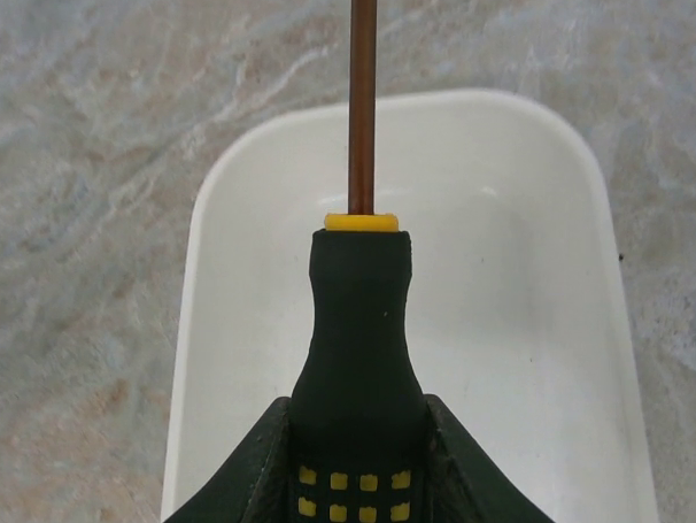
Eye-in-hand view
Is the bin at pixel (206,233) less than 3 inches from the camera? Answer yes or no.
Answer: No
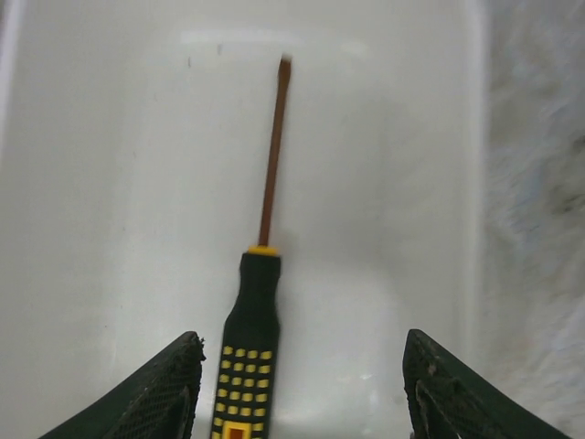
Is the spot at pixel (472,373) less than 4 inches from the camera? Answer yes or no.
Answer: Yes
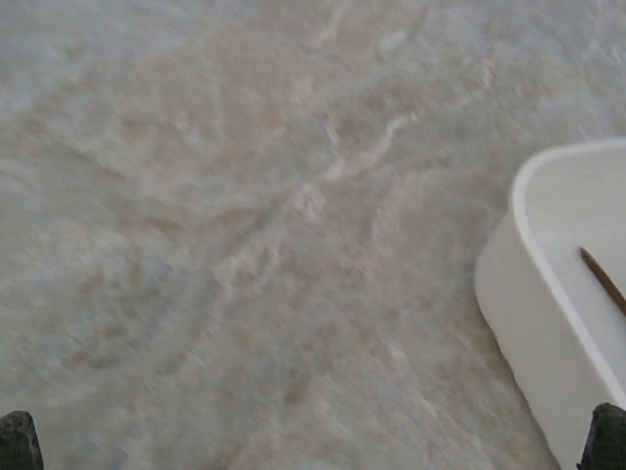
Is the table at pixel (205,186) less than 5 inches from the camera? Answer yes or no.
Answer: No
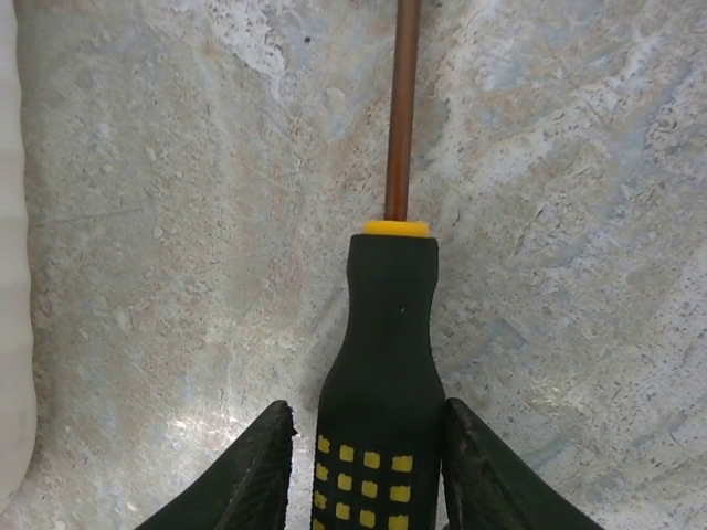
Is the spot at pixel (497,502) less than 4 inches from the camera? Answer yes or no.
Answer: Yes
